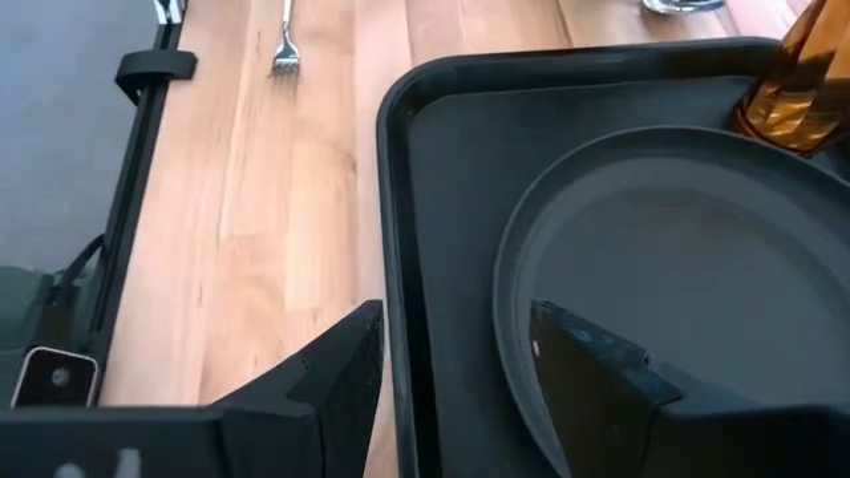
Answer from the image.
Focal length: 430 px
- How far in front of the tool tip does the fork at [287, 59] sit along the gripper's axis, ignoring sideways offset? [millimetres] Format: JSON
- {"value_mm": 297}
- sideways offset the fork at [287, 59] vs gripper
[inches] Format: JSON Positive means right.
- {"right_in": -4.9}
